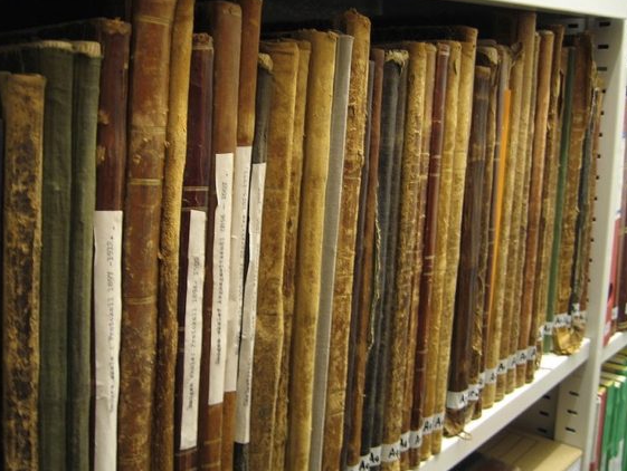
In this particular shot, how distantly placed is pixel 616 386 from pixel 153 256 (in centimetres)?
112

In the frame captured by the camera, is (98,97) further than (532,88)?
No

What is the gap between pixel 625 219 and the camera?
1162 millimetres

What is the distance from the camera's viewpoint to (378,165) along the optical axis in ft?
2.05

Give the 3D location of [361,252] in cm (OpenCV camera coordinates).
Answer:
(4, 2, 62)

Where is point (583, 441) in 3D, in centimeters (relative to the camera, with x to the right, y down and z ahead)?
(46, 35, 116)

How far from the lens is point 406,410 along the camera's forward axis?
0.72 meters

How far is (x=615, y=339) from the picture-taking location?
119 centimetres

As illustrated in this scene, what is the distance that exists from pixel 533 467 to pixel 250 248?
791 millimetres

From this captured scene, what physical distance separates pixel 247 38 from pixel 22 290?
9.3 inches

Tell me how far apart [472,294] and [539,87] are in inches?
11.4

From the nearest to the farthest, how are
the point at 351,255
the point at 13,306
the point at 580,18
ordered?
the point at 13,306 → the point at 351,255 → the point at 580,18

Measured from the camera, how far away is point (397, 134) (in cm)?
63

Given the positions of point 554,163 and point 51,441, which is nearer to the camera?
point 51,441

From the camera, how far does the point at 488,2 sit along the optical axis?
2.43 feet

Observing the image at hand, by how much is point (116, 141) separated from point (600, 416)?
1141 mm

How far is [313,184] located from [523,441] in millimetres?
848

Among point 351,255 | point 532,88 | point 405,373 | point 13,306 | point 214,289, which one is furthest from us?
point 532,88

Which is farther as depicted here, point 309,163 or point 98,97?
point 309,163

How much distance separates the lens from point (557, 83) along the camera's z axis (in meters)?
0.89

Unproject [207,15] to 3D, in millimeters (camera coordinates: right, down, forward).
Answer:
(-75, -157, 482)

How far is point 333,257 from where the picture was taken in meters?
0.58

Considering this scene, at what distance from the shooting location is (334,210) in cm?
57
